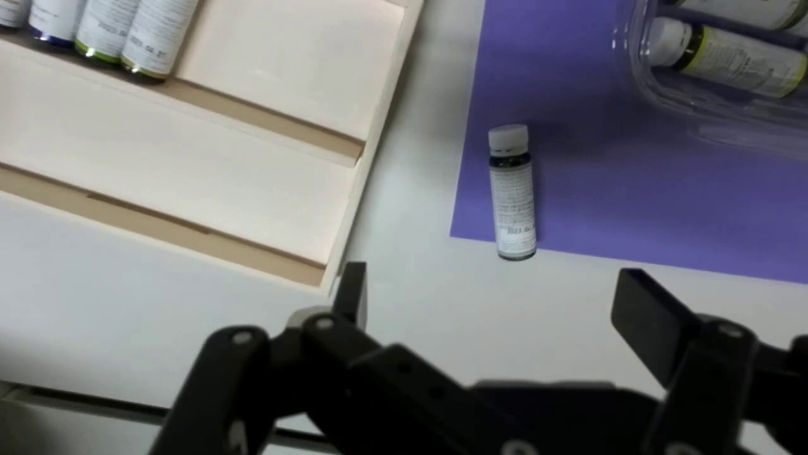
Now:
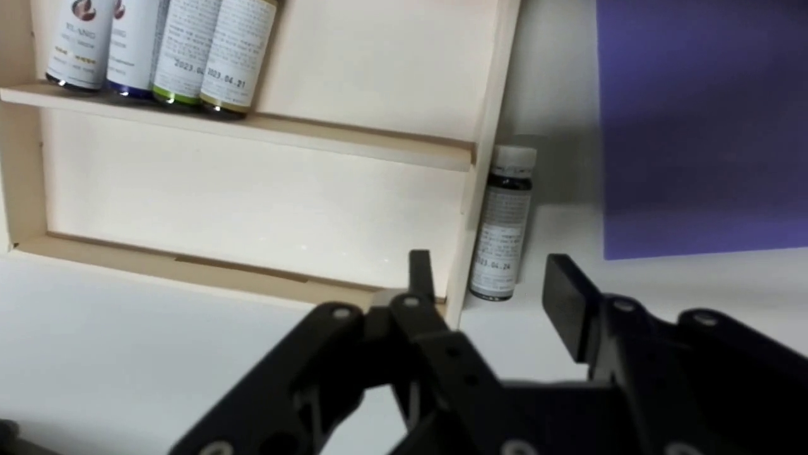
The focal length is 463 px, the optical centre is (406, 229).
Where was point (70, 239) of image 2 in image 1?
out of view
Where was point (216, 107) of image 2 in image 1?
[134, 70]
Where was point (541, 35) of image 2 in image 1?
[430, 62]
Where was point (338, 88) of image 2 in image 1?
[252, 71]
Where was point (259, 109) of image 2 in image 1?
[178, 75]
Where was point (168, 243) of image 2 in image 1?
[81, 180]
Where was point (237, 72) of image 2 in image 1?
[158, 43]
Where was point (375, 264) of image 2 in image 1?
[270, 227]
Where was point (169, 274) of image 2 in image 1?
[79, 209]
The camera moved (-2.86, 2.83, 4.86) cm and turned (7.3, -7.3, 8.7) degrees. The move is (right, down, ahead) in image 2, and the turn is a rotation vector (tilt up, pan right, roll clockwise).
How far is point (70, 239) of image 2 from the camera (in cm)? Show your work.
In image 1: out of view, so can't triangulate
Depth by eye: about 27.6 cm
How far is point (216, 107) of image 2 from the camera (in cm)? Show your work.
In image 1: (134, 70)
Lens distortion: small
Without the rotation = (134, 70) rotated by (-7.3, 7.3, -8.7) degrees = (200, 176)
Parallax in y = 176 - 107 = 69 px
Pixels from centre = 176 - 229 = -53 px
Depth = (focal length * move down - pixels from centre * move ahead) / parallax = (463 * 2.83 - (-53) * 4.86) / 69 = (1310.29 - (-257.58)) / 69 = 1567.87 / 69 = 22.7 cm
